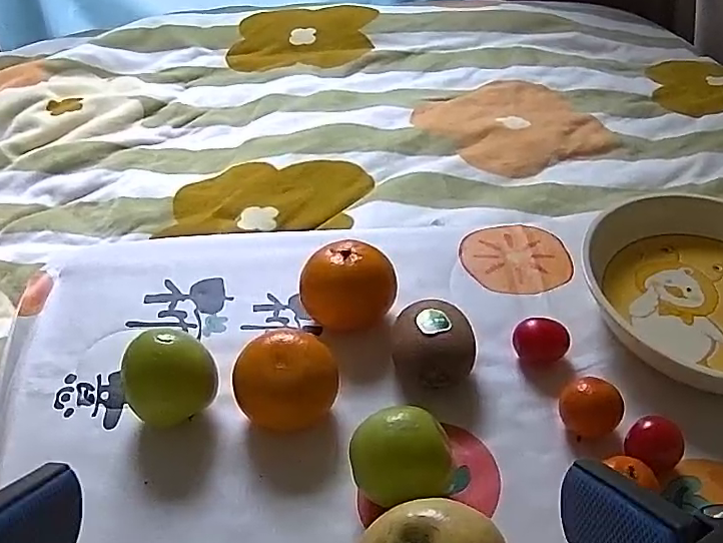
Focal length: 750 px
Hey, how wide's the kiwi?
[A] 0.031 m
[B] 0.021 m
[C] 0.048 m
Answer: C
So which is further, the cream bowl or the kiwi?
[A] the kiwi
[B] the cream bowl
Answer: B
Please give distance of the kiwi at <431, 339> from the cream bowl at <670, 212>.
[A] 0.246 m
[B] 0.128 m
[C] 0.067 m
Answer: A
